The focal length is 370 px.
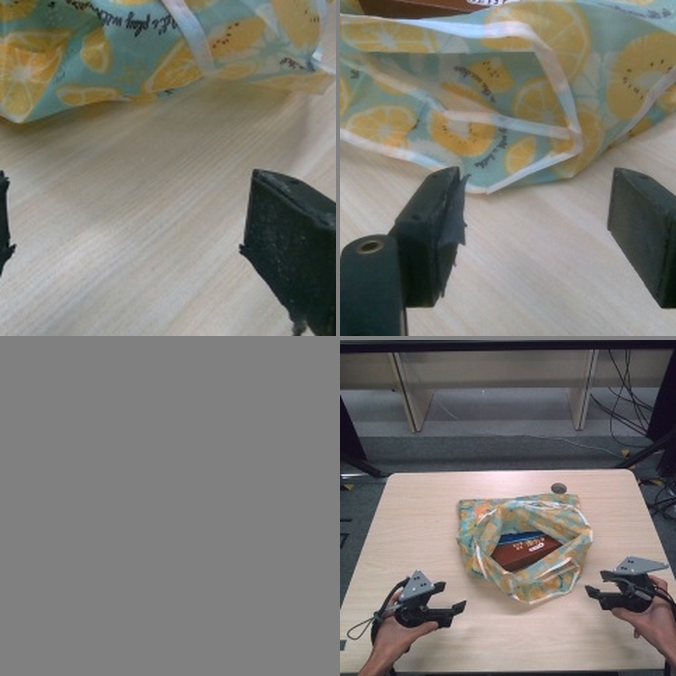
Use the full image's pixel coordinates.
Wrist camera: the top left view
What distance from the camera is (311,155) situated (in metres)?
0.233

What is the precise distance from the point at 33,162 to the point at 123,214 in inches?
2.07

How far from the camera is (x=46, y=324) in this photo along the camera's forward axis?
13.5cm

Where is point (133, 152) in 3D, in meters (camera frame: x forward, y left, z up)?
(0.200, 0.019, 0.008)

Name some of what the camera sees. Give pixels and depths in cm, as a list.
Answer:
- bag (79, 40): 16.4 cm

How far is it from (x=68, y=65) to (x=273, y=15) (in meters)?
0.094

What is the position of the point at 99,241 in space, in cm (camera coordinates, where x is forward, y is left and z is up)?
(16.3, 3.1, -3.3)

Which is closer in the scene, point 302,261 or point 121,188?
point 302,261

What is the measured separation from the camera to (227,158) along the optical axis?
216 millimetres

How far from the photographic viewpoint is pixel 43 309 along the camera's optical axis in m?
0.138

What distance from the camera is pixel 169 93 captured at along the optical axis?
235 mm

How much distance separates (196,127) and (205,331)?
11.6 cm

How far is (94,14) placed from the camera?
0.497ft

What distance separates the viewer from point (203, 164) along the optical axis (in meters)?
0.208

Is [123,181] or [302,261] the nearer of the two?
[302,261]

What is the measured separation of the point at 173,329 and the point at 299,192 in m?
0.085

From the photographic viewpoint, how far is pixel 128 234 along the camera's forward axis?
6.66 inches

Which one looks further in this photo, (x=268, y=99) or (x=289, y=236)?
(x=268, y=99)
